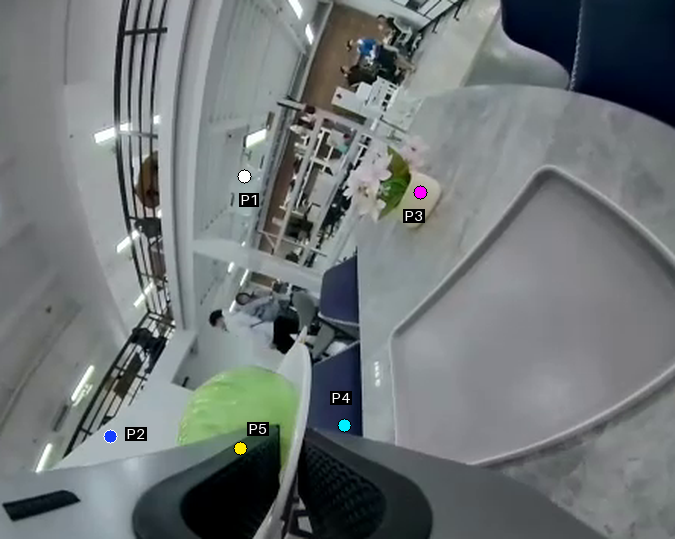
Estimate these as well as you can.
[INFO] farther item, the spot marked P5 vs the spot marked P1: spot marked P1
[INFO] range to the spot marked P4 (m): 0.50
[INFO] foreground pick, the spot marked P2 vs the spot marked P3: spot marked P3
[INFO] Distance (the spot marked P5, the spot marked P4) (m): 0.55
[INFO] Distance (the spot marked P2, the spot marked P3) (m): 3.36
